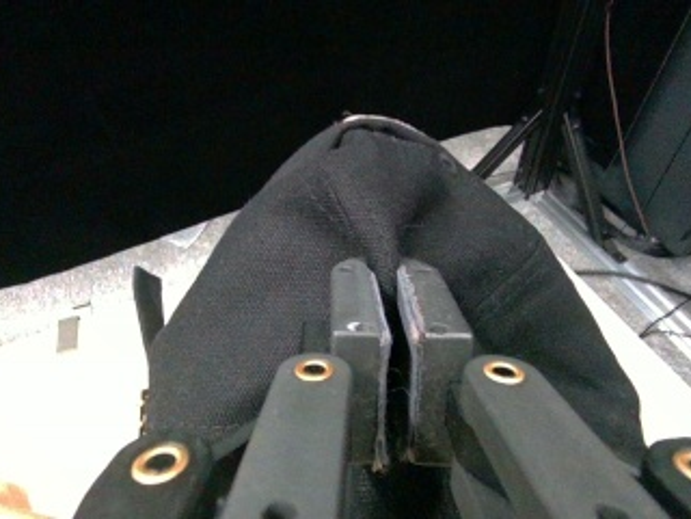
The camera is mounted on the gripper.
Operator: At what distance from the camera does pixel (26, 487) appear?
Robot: 15.3 inches.
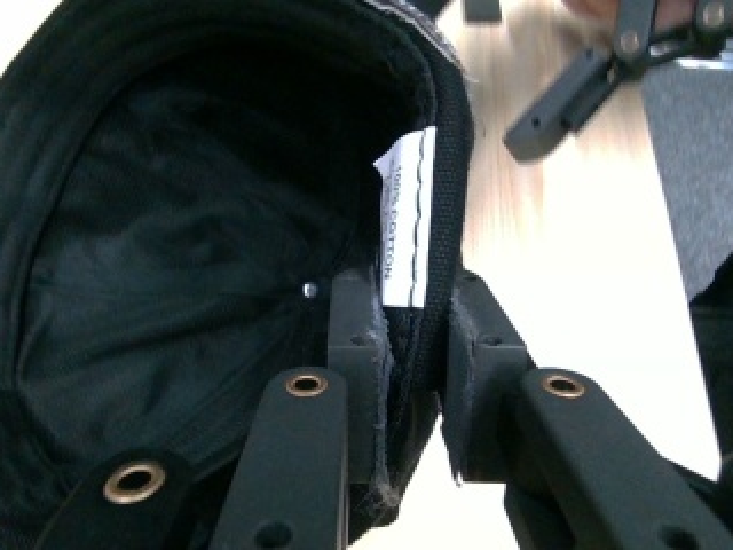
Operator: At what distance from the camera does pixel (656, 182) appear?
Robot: 9.8 inches.
